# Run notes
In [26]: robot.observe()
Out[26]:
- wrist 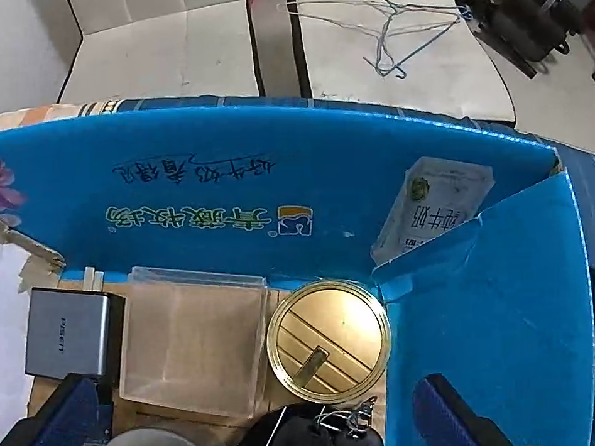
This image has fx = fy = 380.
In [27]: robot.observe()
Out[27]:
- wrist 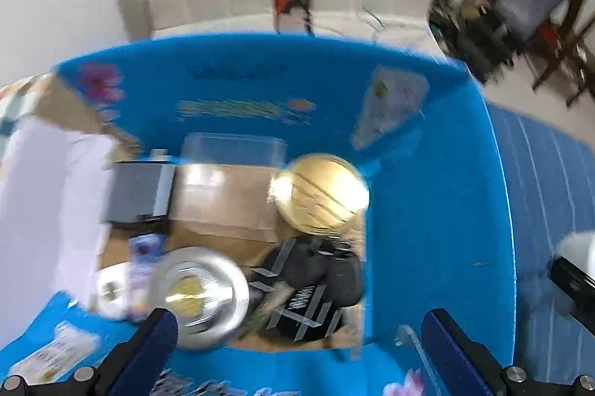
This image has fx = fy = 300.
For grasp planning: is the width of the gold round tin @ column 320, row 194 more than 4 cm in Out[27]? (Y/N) Y
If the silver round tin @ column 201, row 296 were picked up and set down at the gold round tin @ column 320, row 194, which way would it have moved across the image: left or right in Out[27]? right
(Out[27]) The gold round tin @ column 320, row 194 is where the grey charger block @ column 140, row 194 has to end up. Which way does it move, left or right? right
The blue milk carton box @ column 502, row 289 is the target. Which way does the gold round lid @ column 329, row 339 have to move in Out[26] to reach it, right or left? right
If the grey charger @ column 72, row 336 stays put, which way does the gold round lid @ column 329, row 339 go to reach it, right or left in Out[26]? left
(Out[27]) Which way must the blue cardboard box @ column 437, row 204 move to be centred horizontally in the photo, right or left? left
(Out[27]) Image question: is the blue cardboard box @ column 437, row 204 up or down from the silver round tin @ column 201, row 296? up
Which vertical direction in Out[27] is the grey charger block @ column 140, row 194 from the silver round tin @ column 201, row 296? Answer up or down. up
